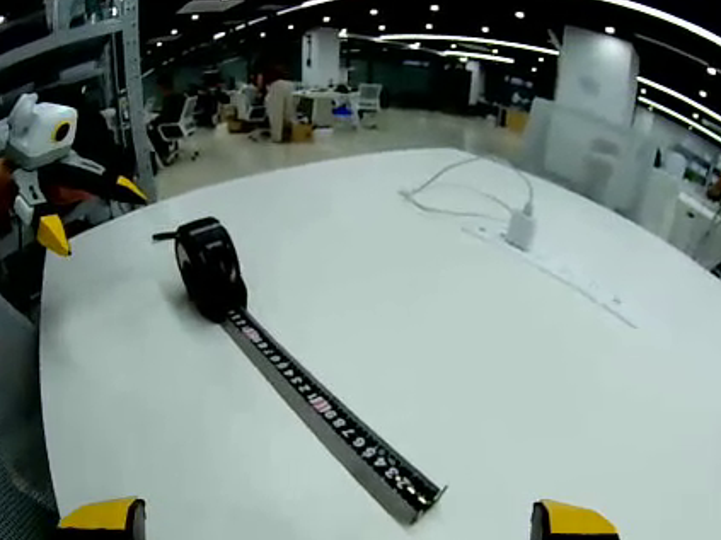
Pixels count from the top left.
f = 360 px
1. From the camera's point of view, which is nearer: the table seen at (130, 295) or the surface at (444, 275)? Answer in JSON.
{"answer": "table seen at (130, 295)"}
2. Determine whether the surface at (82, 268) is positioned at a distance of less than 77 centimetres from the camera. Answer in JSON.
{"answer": true}
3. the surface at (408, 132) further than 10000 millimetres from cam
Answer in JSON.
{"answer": false}
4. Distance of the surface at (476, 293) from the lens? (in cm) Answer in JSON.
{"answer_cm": 38.4}
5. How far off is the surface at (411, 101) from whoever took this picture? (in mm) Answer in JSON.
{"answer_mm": 5392}
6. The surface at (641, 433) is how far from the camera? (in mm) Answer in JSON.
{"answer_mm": 224}
